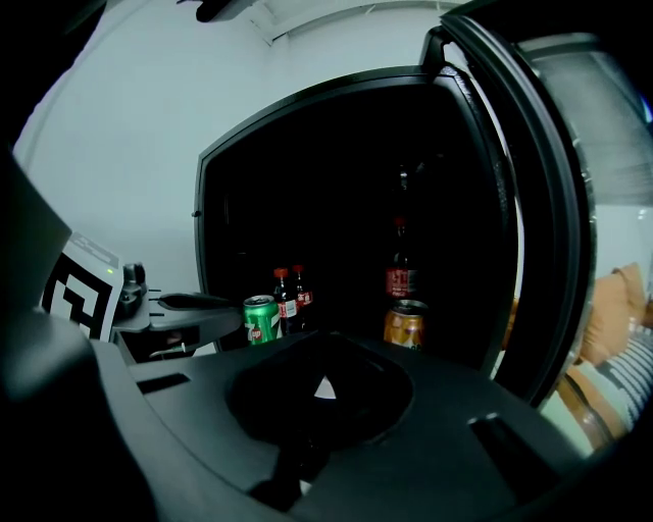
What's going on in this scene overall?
A fisheye camera looks over a dark gripper toward some drinks set against a black, glossy-looking backdrop with pale walls behind it. A square black-and-white marker sits at the left, and patterned and orange-brown cushions show at the right edge.
Has the orange can near <406, 324> got more than 30 centimeters of space between it and the camera?
nope
How far from the camera would you say point <407, 274> is (centimeters)? A rough figure will do.
Its depth is about 21 centimeters.
How far do you reckon the orange can near <406, 324> is from point <407, 274> (centimeters)? A rough figure will do.
roughly 8 centimeters
State how much farther from the camera point <280, 307> is than point <275, 327>. Measure in centimeters. A rough figure will do.
About 4 centimeters further away.
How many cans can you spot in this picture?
Two cans.
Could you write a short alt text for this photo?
Wide-angle view of soft drink cans and bottles standing in front of a dark panel, with cushions off to the right.
